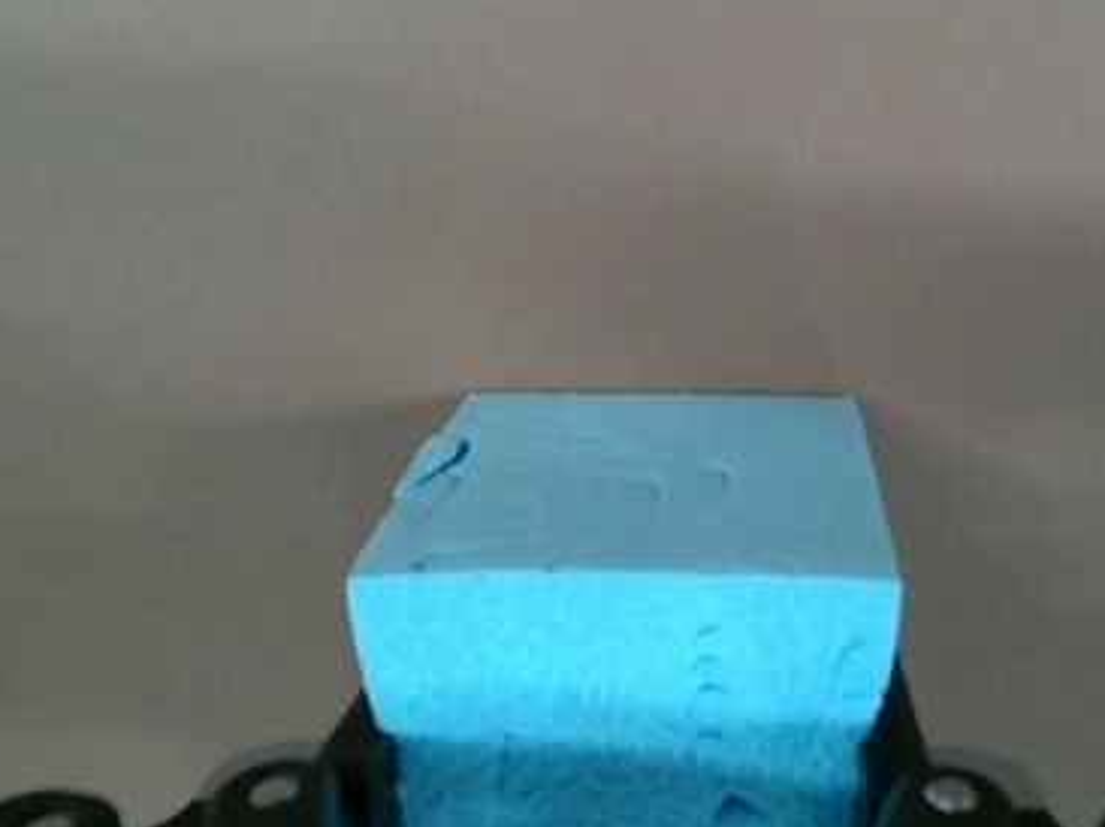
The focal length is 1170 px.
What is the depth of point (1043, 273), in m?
0.179
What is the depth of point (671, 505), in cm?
14.4
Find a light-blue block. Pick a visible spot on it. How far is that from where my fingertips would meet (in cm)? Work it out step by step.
Where the fingertips would meet: at (652, 689), depth ≈ 16.4 cm
Light-blue block: at (623, 605), depth ≈ 12.7 cm
Ahead = object depth - fingertip depth = 12.7 - 16.4 = -3.7 cm
Right of the fingertips ≈ -0.1 cm
Down from the fingertips ≈ -2.3 cm
Straight-line distance = √(ahead² + right² + down²) = √((-3.7)² + (-0.1)² + (-2.3)²) = 4.4 cm
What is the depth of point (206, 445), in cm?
18.5
